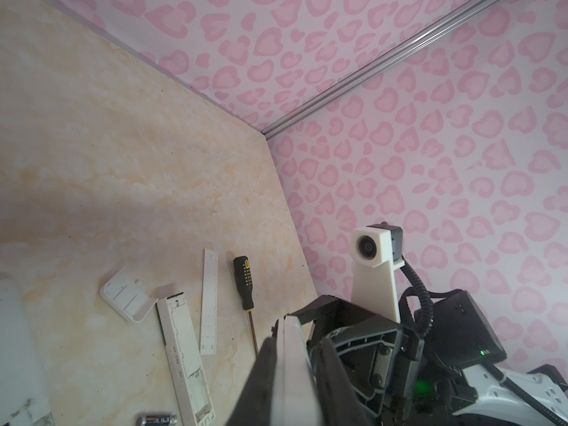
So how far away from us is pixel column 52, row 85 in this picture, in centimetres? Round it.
30 cm

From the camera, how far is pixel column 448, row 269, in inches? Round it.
27 in

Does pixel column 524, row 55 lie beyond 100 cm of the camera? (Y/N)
N

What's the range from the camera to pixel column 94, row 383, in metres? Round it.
0.24 m

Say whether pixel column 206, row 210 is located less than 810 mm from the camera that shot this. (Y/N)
Y

